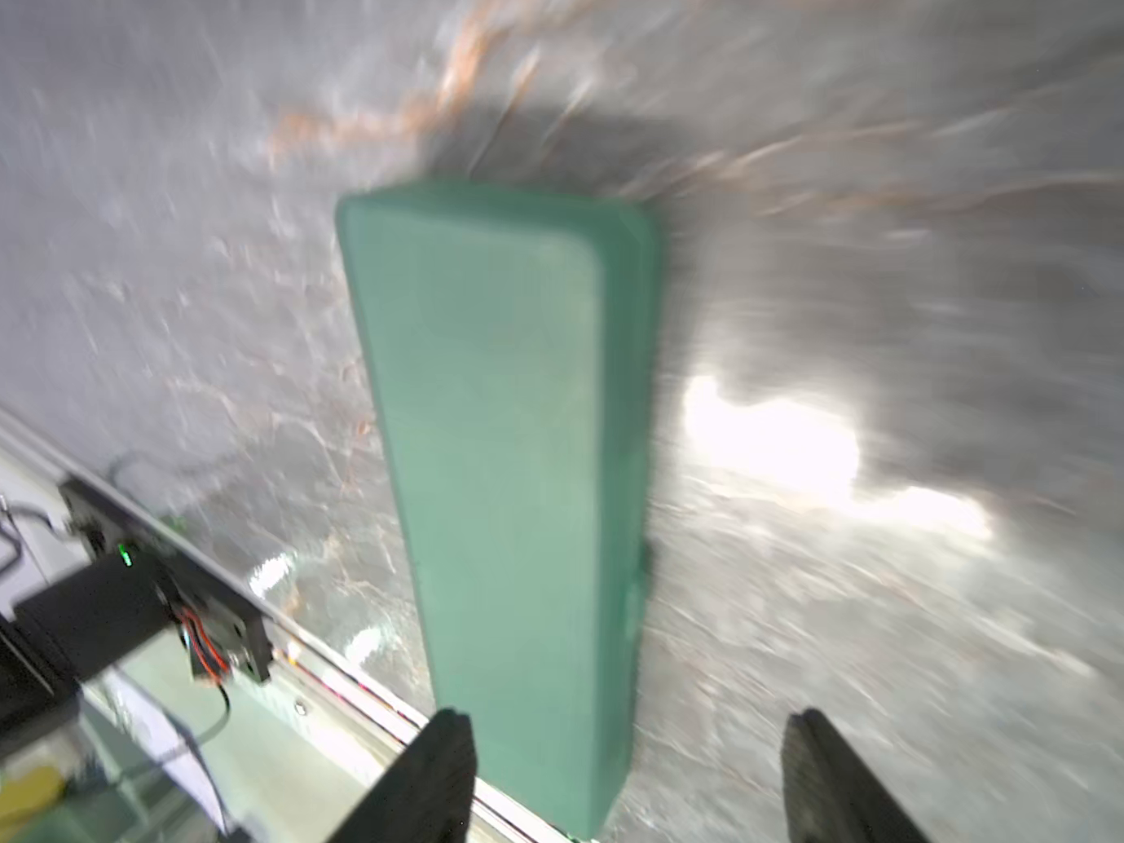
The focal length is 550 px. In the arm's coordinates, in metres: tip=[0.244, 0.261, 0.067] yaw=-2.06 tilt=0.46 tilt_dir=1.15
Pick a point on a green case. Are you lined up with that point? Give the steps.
Green case: at (507, 285)
Going straight down, the gripper lands at: (723, 547)
Gap right in the picture ~ -0.040 m
Gap up in the picture ~ 0.064 m
Picture right, in the arm's axes = (cos(yaw), sin(yaw)) = (cos(-2.06), sin(-2.06)) = (-0.470, -0.883)
Picture up, in the arm's axes = (-sin(yaw), cos(yaw)) = (0.883, -0.470)
Move = gap right * picture right + gap up * picture up = -0.040 * (-0.470, -0.883) + 0.064 * (0.883, -0.470) = (0.075, 0.005) m
New position = tip + move = (0.244, 0.261) + (0.075, 0.005) = (0.319, 0.266) m
Distance to move = sqrt(0.075**2 + 0.005**2) = 0.075 m
Lined up (within 0.02 m)? 0.075 >= 0.02, so no
